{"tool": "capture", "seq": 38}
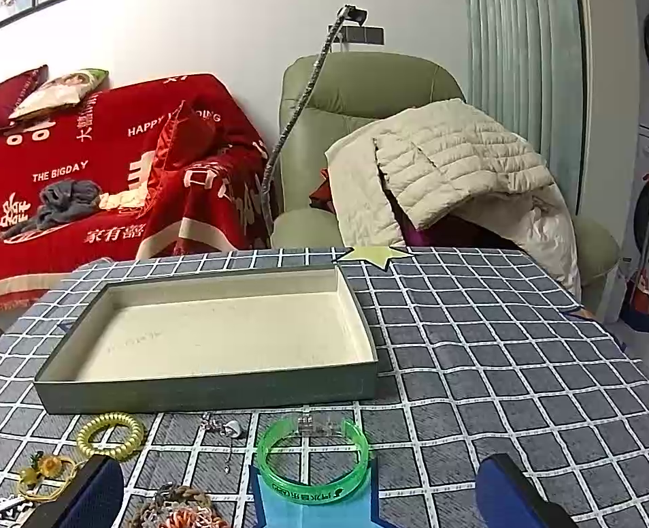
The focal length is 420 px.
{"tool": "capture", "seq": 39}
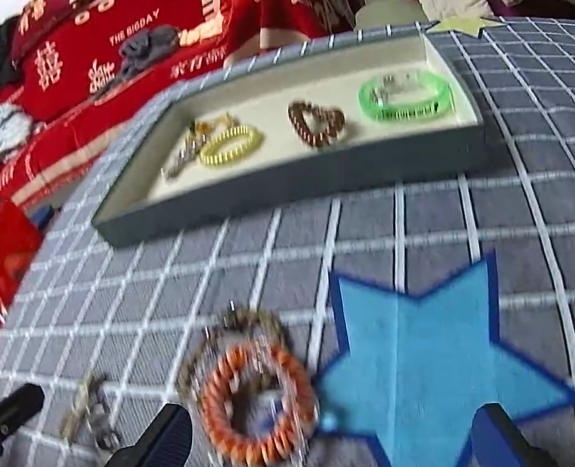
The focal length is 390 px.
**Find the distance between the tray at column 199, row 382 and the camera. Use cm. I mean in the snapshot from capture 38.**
29.2

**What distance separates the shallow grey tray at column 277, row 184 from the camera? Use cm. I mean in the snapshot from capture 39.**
24.1

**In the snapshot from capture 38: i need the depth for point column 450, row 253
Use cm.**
63.8

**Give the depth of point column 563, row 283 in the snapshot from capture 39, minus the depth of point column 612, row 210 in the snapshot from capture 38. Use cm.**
-114.1

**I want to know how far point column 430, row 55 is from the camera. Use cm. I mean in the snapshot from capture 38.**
180.9

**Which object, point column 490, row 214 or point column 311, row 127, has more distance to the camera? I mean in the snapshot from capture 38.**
point column 311, row 127

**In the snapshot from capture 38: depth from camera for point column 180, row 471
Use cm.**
24.4

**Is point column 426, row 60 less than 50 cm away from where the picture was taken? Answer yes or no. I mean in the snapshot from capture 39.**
Yes.

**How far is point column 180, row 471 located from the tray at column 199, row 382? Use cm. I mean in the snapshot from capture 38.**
7.0

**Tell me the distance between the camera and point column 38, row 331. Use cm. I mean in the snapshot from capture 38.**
42.5

